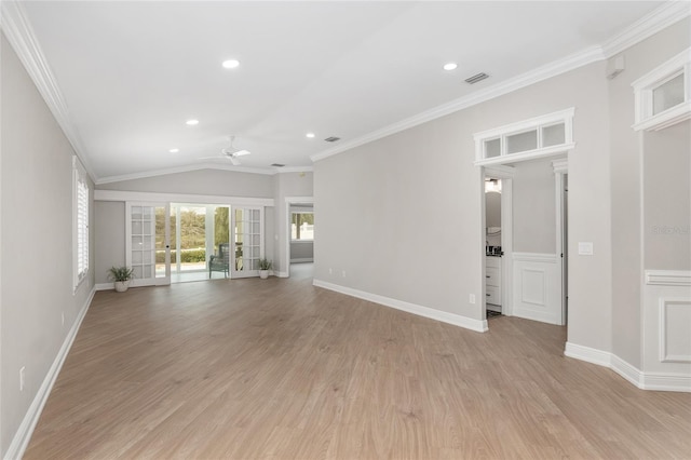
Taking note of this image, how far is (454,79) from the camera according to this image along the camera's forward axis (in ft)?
14.0

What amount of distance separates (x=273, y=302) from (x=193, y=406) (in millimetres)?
3980

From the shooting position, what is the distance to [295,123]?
584 cm

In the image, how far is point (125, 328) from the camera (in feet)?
16.6

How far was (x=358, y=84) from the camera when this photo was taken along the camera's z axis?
4.34m

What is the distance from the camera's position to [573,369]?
3.48 m

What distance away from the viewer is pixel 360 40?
3.26 meters

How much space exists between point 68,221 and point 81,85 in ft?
5.88

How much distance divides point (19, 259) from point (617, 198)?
4750 millimetres

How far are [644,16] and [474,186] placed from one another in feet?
7.44

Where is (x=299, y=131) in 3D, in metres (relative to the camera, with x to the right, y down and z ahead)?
(-0.78, -1.67, 6.31)

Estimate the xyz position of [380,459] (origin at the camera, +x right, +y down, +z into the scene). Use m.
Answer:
(0.20, 1.33, 2.16)

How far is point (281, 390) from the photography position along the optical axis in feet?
10.2

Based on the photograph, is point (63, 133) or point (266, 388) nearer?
point (266, 388)

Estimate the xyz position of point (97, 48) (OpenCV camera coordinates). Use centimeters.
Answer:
(-178, -130, 267)

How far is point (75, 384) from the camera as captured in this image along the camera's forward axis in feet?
10.6

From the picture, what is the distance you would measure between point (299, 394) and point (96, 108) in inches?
141

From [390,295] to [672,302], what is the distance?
12.4 feet

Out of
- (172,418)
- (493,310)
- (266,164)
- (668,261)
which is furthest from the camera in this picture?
(266,164)

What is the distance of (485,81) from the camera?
4328 millimetres

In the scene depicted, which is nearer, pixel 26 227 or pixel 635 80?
pixel 26 227

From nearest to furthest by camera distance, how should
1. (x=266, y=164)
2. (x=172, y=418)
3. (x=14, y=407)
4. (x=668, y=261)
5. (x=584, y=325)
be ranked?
(x=14, y=407) < (x=172, y=418) < (x=668, y=261) < (x=584, y=325) < (x=266, y=164)

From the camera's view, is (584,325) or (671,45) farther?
(584,325)
